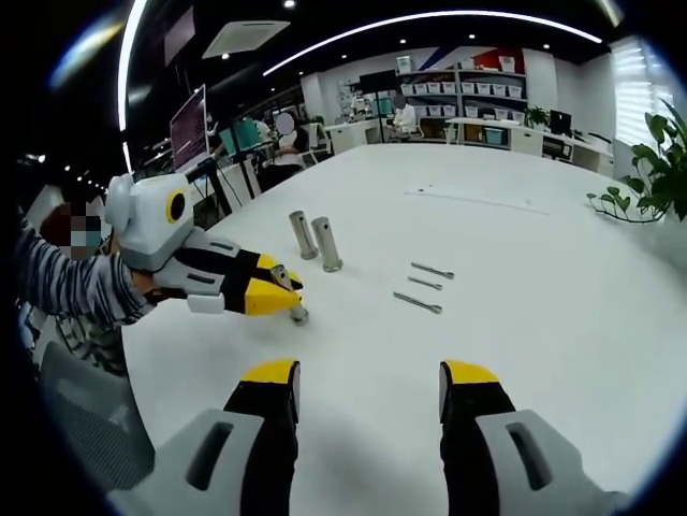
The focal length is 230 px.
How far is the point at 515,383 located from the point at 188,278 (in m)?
0.271

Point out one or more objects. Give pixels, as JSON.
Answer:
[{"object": "held pin", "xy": [296, 311]}, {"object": "table", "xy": [601, 324]}]

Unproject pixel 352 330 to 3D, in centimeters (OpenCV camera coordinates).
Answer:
(-0.4, 6.2, 20.1)

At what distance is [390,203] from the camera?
0.404m

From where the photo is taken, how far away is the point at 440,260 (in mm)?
256

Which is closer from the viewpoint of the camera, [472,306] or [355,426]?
[355,426]

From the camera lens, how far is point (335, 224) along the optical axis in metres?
0.376

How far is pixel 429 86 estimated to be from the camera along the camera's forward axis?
142.34 inches

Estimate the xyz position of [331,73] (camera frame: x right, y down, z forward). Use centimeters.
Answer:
(-72.3, -516.8, 457.3)

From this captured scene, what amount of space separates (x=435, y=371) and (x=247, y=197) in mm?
2135

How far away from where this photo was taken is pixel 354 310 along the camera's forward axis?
22.1cm

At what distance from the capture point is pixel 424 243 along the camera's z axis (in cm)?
28.9

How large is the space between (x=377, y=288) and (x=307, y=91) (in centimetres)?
676.4

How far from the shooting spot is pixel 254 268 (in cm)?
18.8

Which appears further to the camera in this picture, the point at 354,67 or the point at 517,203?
the point at 354,67

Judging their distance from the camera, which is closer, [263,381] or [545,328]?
[263,381]

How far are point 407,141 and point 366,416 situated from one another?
4272 millimetres

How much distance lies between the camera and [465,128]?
11.726 feet
